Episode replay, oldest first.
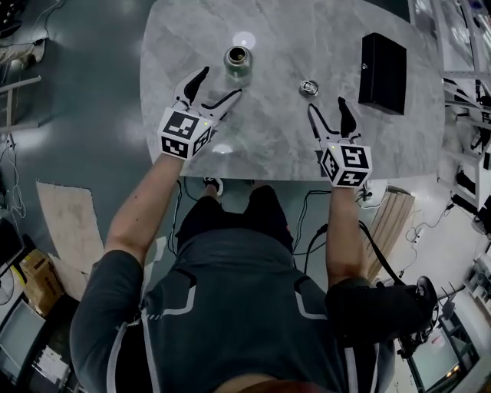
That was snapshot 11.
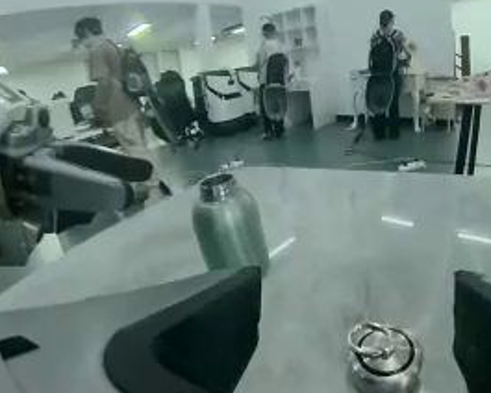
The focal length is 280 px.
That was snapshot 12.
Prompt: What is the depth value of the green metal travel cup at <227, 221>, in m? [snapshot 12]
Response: Approximately 0.31 m

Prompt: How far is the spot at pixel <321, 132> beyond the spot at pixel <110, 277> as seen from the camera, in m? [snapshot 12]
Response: Approximately 3.49 m

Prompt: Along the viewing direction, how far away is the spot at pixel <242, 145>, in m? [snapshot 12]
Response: Approximately 4.17 m

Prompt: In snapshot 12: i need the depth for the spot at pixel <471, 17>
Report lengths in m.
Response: Approximately 3.64 m

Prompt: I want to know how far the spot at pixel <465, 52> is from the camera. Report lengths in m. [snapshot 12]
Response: Approximately 3.39 m

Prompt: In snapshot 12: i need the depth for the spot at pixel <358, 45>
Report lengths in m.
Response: Approximately 3.49 m

